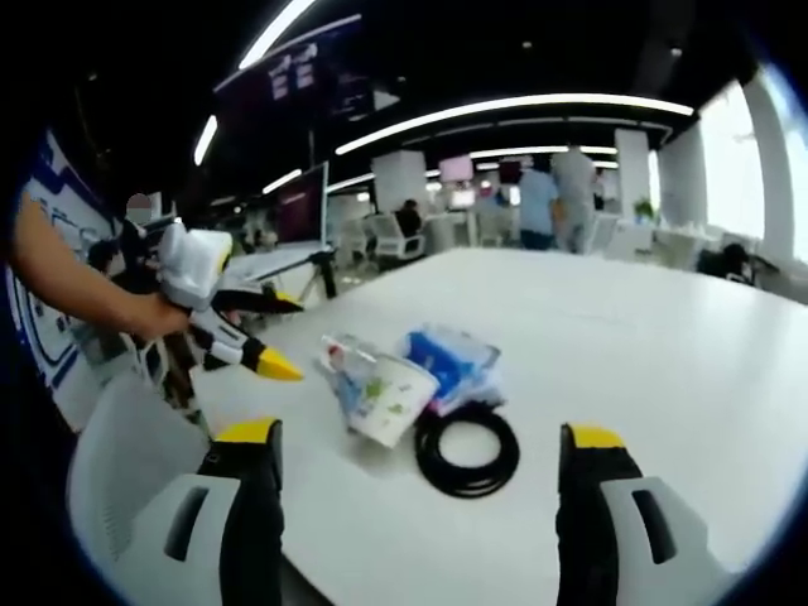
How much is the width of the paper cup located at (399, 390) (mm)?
57 mm
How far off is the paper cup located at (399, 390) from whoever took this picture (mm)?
246 mm
